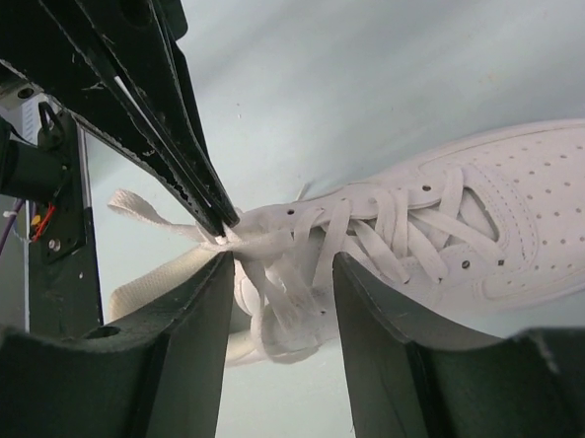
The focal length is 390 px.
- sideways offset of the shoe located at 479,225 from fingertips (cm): 8.5 to the right
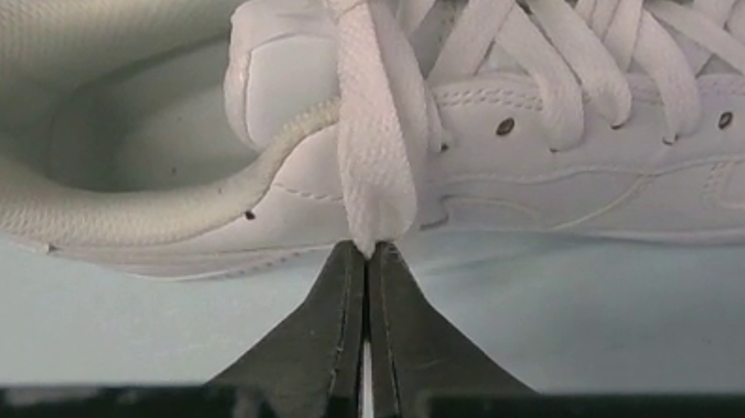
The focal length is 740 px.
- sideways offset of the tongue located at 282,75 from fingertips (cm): 1.6 to the left
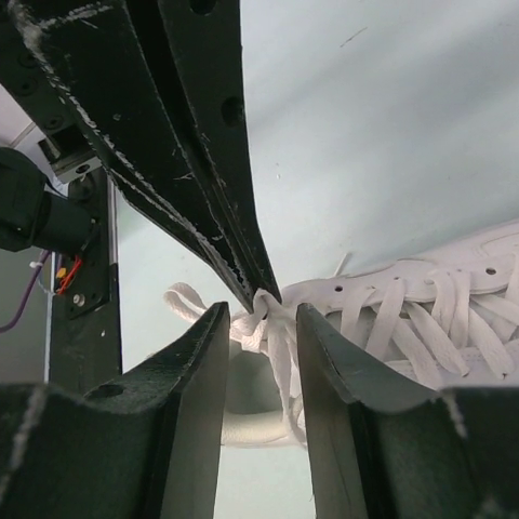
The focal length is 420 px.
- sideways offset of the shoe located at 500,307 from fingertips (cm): 9.5 to the right
